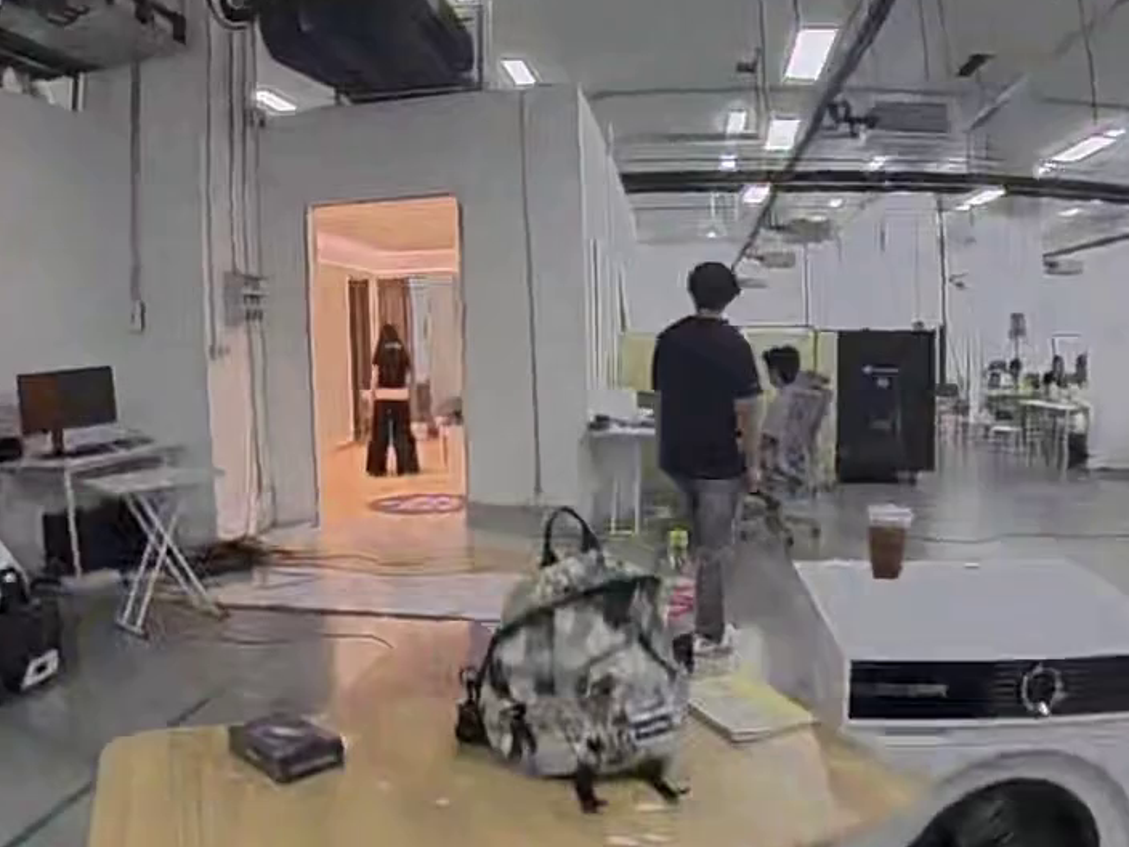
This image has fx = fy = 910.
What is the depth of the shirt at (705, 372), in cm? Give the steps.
True span ~ 68.2 cm
Endpoints: (705, 315), (705, 478)
Span in the image = 478 - 315 = 163 px
Depth = focal length * true span / span in the image = 910 * 68.2 / 163 = 380.7 cm
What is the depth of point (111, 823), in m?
1.002
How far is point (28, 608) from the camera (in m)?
3.396
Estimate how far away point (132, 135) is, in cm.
574.7
